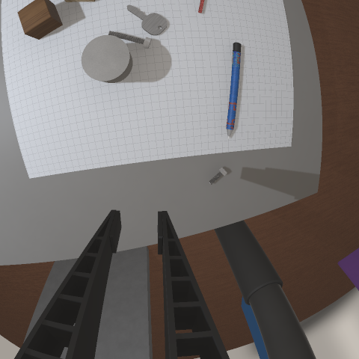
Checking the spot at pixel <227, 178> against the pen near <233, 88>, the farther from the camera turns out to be the spot at pixel <227, 178>.
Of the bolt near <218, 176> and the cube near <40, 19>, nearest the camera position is the cube.
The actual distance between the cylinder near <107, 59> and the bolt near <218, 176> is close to 169 mm.
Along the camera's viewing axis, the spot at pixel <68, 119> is 186 mm out.
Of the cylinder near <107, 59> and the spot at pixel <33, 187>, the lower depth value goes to the cylinder near <107, 59>.
